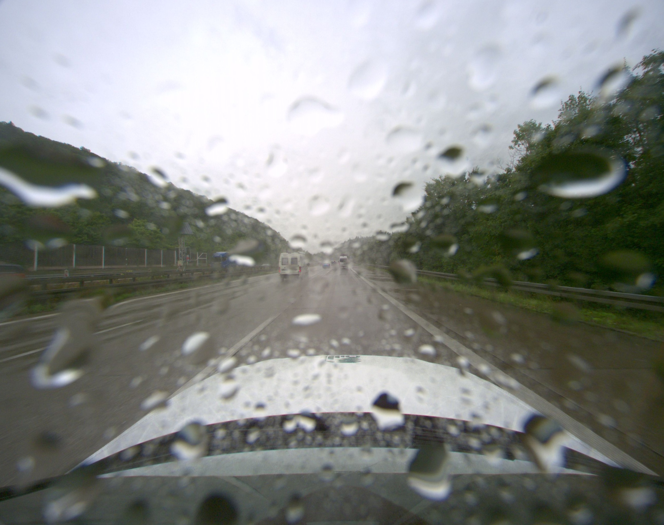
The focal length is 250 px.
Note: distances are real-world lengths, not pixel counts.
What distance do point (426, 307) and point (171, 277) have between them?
17.1m

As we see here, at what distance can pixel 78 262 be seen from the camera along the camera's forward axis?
1346 inches

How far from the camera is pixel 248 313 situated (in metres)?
7.83

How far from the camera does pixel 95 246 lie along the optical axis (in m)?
36.6

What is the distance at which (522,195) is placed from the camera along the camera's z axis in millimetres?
12825

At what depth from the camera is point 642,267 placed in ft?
27.1

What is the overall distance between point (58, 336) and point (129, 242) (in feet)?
153

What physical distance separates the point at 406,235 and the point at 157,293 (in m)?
29.3

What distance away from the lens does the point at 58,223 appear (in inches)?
1272

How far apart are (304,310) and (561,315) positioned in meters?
7.08

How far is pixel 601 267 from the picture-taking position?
9.82 m

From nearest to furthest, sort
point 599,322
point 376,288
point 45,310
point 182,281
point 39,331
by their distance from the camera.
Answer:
point 599,322
point 39,331
point 45,310
point 376,288
point 182,281

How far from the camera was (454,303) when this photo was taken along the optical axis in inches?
342

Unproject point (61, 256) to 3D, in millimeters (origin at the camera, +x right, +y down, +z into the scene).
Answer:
(-35535, -620, 32044)

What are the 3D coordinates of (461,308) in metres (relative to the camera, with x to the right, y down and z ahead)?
(4.00, 1.48, 7.96)

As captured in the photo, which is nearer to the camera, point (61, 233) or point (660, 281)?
point (660, 281)

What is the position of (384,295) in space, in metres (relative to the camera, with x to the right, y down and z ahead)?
(2.17, 1.55, 11.37)

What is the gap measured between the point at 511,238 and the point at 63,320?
19.5 m

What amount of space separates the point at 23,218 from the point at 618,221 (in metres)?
49.3

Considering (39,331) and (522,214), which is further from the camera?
(522,214)

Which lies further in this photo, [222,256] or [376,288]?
[222,256]

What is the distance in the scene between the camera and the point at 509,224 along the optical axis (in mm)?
13974

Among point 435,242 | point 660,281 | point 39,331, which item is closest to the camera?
point 39,331
